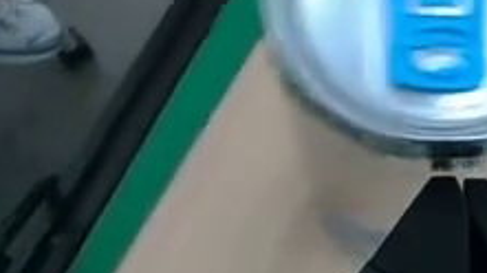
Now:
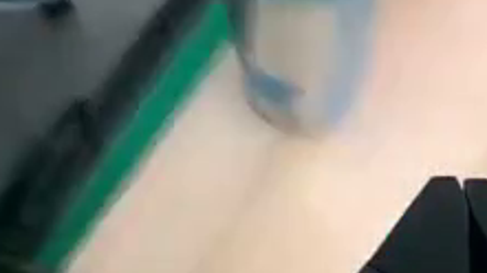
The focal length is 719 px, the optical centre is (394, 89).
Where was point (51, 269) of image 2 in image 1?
out of view
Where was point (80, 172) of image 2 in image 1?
out of view
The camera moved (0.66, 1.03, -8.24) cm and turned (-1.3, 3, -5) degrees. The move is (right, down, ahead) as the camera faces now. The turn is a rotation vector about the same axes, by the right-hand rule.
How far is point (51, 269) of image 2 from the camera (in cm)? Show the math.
Same point in image 1: out of view, so can't triangulate
Depth by eye: about 28.9 cm
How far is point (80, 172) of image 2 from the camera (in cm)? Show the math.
Same point in image 1: out of view, so can't triangulate
Depth by eye: about 33.1 cm
